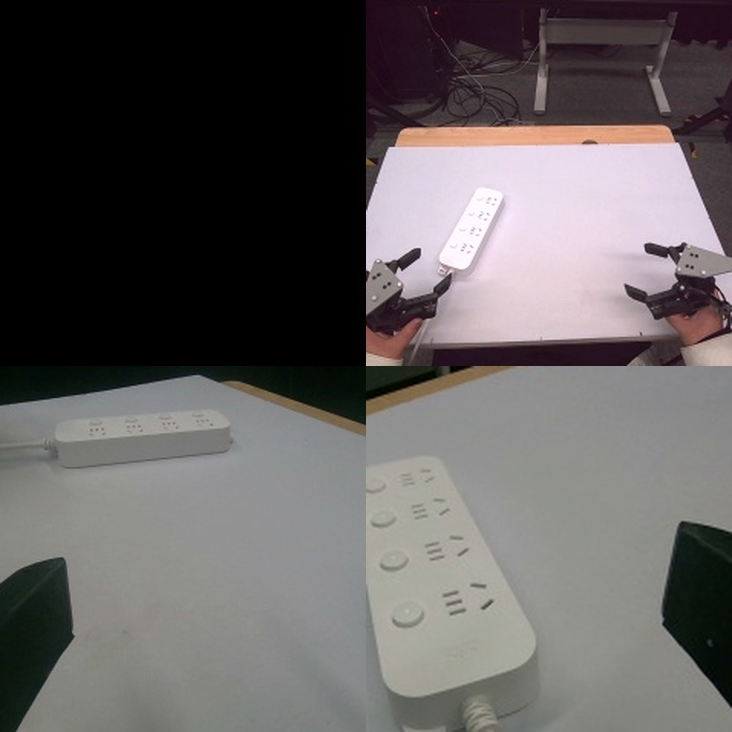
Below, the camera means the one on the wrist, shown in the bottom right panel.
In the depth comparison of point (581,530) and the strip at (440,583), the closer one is the strip at (440,583).
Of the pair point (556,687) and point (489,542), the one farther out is point (489,542).
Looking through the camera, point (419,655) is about 19 centimeters away.
